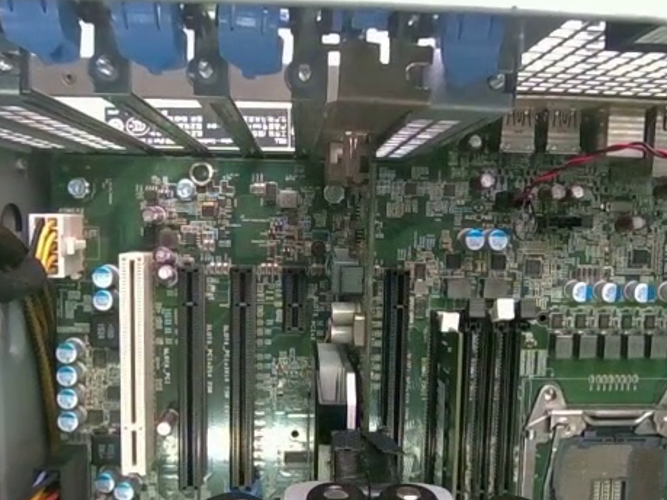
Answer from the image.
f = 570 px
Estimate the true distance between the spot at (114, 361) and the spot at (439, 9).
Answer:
Roughly 0.195 m.
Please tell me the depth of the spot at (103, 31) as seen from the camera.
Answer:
Depth: 0.115 m.
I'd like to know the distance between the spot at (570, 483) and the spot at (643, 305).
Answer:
0.082 m or so.
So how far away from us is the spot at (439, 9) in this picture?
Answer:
I'd estimate 0.082 m.
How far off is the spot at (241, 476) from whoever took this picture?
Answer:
It's 0.232 m away.
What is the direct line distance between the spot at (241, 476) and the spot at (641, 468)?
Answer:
Estimated: 0.171 m.
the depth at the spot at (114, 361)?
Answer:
The spot at (114, 361) sits about 0.227 m away.
